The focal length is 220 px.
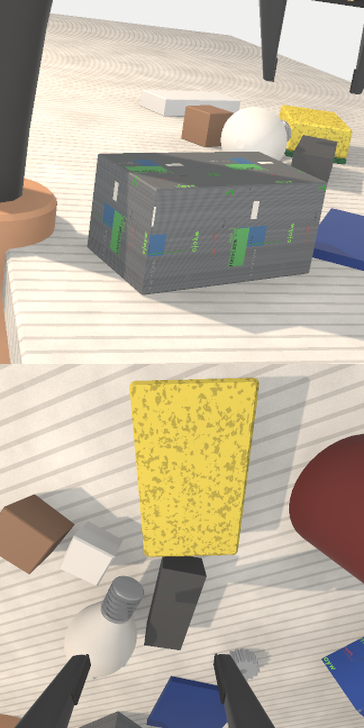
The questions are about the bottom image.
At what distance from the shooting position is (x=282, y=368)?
131mm

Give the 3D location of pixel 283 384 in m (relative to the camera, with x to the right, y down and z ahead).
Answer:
(0.061, -0.098, 0.135)

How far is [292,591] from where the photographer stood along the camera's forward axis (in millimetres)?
207

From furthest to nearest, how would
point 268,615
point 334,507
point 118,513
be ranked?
point 268,615, point 118,513, point 334,507

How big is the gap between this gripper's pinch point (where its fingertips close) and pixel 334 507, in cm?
13.3

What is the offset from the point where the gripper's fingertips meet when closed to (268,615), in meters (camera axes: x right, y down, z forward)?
(0.102, 0.004, 0.096)

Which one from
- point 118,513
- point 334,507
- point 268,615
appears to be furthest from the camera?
point 268,615

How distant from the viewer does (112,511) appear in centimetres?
16.3

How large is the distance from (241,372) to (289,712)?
0.39 metres

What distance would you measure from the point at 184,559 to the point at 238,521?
5.9cm

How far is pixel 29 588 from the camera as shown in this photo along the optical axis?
19.1cm

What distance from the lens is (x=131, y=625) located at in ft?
0.56

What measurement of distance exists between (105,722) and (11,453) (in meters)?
0.33

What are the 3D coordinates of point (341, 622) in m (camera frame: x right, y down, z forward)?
(0.162, 0.079, 0.229)

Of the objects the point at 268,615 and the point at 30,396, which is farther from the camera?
the point at 268,615

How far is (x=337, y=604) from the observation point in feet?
0.71

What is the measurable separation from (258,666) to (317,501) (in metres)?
0.18

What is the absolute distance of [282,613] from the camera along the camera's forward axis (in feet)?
0.72

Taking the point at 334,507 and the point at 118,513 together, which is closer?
the point at 334,507

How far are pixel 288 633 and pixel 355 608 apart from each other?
0.07m

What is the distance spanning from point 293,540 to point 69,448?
183 mm

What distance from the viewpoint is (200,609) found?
212mm

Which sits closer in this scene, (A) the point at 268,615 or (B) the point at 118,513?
(B) the point at 118,513

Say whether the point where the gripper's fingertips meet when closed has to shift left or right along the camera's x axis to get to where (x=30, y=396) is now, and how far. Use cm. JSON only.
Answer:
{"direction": "left", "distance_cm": 7.6}

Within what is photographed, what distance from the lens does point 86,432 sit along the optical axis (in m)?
0.14

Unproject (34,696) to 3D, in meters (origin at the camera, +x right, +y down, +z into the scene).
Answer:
(-0.185, 0.189, 0.263)
